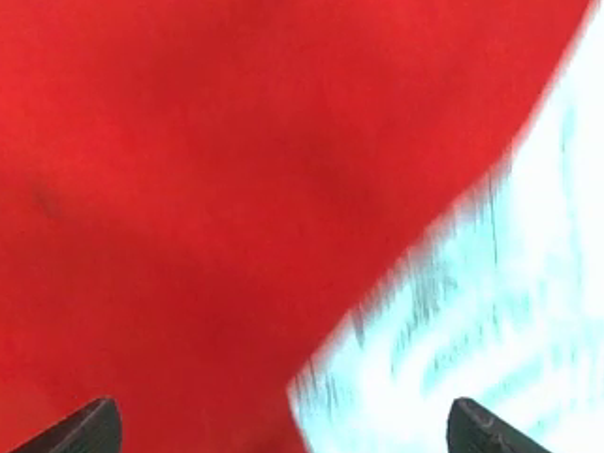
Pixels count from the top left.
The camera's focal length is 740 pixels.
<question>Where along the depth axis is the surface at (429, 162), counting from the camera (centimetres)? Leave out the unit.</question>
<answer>19.2</answer>
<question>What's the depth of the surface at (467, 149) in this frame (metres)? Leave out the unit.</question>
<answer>0.192</answer>
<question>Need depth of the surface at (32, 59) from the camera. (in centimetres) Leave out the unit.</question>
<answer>18.0</answer>
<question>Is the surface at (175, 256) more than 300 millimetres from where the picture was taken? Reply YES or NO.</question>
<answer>NO.</answer>
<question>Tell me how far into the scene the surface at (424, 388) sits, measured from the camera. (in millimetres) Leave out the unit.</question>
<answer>214</answer>
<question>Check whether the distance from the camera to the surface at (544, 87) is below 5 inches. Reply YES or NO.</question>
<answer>NO.</answer>
